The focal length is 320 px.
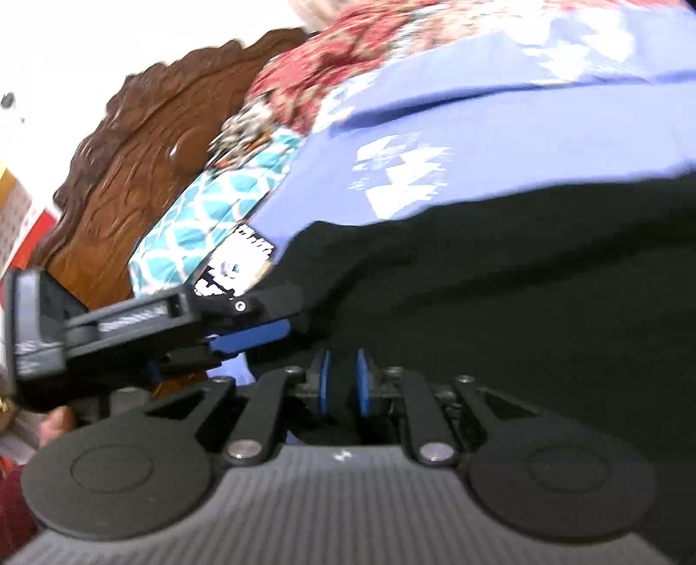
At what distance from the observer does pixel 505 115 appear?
337 mm

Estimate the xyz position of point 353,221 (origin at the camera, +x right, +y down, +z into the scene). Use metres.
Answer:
(0.013, -0.066, 0.377)

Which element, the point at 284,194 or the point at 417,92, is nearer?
the point at 417,92

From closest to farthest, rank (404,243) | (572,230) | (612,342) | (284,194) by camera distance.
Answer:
(612,342)
(572,230)
(404,243)
(284,194)

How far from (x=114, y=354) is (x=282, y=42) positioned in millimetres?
1511

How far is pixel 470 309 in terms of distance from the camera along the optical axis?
190mm

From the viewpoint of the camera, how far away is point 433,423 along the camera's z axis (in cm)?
6.5

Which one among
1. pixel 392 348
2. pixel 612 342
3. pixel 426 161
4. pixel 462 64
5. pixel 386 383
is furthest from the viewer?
pixel 462 64

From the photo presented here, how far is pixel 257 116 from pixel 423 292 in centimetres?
84.3

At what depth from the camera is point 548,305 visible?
15.1cm

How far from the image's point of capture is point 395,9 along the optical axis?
81.3 centimetres

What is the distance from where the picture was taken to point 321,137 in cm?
73.6

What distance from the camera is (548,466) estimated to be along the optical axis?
44 millimetres

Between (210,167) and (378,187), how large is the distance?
2.066ft

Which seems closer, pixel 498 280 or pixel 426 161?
pixel 498 280

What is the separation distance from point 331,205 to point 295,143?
469mm

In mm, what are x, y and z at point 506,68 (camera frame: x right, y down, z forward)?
(252, -322, 372)

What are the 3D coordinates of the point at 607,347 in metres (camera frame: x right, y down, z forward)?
(0.129, 0.034, 0.116)

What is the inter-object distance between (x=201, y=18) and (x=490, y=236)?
4.919ft

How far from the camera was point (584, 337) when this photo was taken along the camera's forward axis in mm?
128

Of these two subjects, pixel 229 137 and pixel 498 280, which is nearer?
pixel 498 280

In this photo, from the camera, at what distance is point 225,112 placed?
1040 mm

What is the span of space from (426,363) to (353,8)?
52.91 inches
